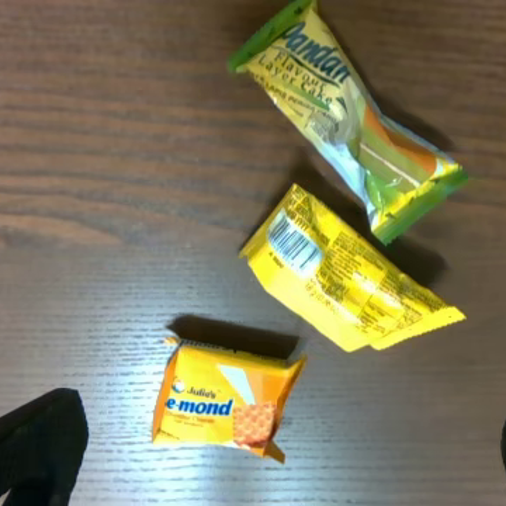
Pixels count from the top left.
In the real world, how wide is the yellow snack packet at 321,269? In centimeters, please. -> 5.0
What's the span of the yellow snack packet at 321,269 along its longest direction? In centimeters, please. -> 9.4
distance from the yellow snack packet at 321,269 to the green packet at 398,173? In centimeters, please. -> 5.8
